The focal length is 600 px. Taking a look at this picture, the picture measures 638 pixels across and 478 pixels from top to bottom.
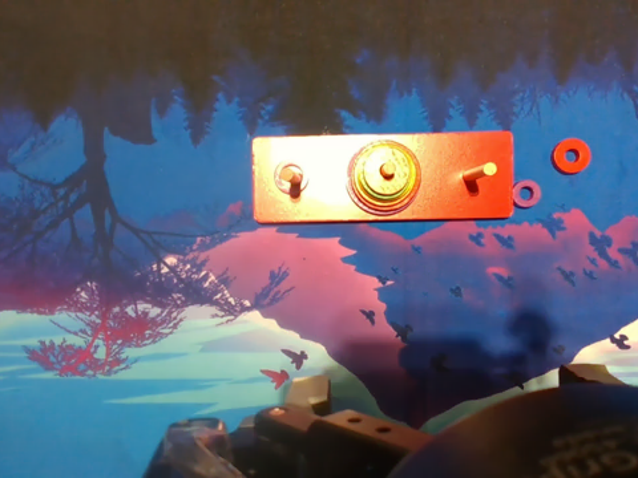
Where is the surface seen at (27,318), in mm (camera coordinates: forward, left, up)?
(431, 205, -56)

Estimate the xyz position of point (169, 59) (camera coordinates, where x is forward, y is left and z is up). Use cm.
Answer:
(42.5, 10.4, 12.6)

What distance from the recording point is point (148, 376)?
1.408 feet

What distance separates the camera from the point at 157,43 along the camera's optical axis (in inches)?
16.74

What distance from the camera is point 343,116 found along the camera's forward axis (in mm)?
423

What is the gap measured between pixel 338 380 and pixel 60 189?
0.237 metres

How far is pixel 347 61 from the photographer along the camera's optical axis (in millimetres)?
422

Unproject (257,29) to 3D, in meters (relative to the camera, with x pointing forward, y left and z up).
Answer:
(0.423, 0.043, 0.146)

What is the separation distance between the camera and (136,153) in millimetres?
428

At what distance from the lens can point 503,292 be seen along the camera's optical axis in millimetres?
421

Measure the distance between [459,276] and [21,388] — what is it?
0.318 metres

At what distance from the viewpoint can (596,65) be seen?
0.416 metres

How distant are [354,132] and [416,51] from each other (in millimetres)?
71

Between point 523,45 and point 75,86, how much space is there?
31.4 centimetres

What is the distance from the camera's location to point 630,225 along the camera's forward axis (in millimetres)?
417

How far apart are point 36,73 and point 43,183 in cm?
7.7

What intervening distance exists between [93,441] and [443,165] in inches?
12.30

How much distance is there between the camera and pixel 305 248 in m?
0.425
